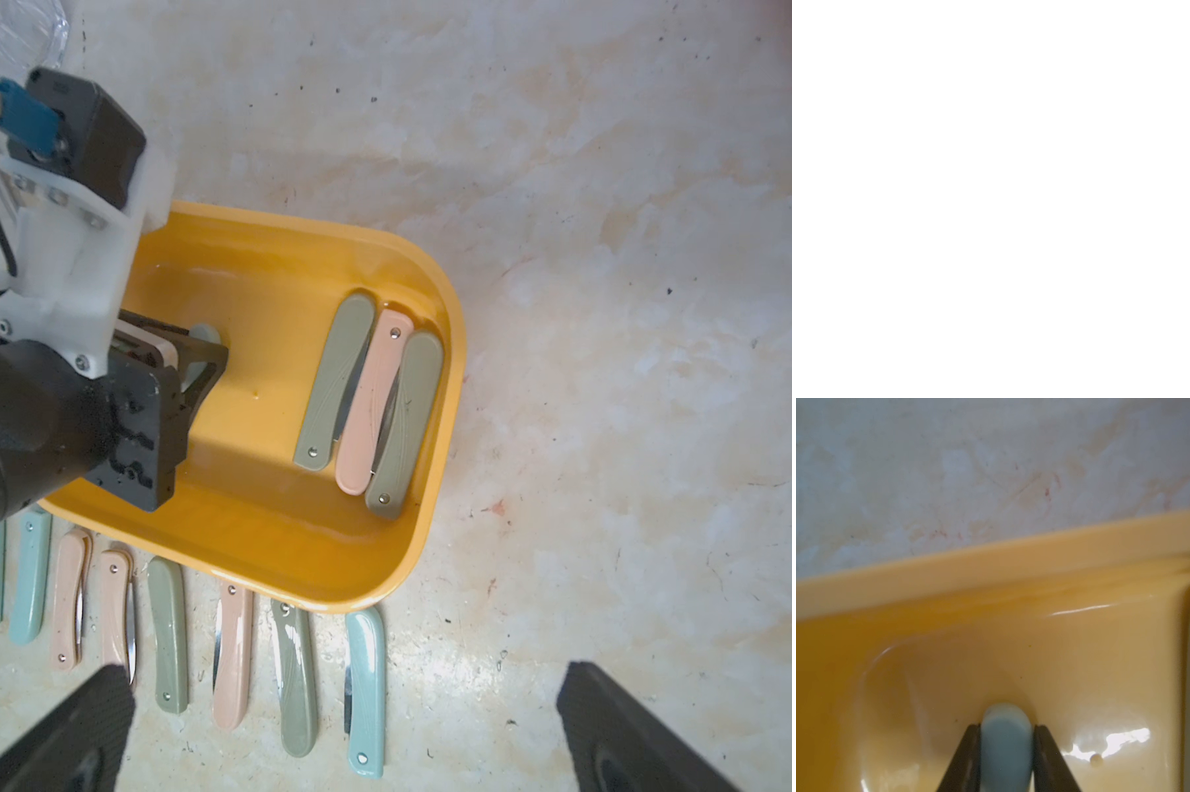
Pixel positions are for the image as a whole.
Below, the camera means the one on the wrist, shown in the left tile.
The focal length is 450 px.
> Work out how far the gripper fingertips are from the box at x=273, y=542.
The box at x=273, y=542 is located 157 mm from the end effector's fingertips.
